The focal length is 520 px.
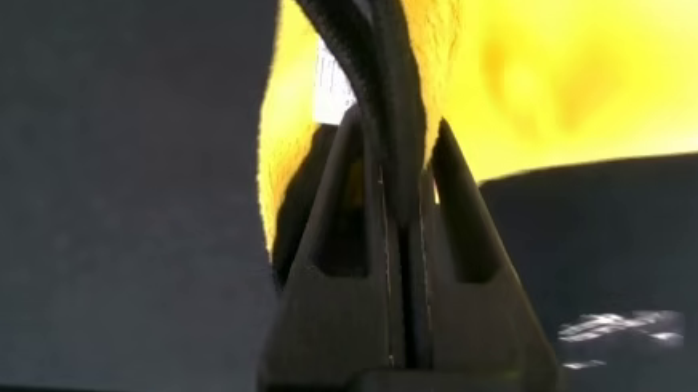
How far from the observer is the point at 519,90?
22.8 cm

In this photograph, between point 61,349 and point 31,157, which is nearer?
point 31,157

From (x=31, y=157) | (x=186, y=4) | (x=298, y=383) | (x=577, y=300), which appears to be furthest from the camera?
(x=577, y=300)

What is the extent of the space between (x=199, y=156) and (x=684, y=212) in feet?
0.757

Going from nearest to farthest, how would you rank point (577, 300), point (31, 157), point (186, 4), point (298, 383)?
point (298, 383) → point (186, 4) → point (31, 157) → point (577, 300)

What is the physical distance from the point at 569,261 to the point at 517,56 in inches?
4.24

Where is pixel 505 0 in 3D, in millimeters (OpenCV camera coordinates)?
(64, -80, 208)

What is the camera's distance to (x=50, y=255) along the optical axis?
26.2 centimetres

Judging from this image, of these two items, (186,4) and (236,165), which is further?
(236,165)

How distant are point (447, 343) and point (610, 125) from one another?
7.52 inches

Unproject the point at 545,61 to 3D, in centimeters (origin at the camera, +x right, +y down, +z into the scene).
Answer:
(8.5, -5.8, 22.1)

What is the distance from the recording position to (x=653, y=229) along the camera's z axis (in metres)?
0.252

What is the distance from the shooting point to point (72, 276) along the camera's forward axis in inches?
10.55

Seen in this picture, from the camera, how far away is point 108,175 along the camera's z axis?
24.2 centimetres

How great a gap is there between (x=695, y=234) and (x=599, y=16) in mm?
121

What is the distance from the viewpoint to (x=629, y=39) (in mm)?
215

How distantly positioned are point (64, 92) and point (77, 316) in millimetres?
126

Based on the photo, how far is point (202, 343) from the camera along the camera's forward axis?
0.287m

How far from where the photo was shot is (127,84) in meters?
0.223

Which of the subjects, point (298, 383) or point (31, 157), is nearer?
point (298, 383)

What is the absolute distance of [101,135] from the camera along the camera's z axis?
9.17 inches

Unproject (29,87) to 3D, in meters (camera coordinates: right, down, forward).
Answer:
(-0.142, -0.048, 0.223)

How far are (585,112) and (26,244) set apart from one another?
0.911 feet
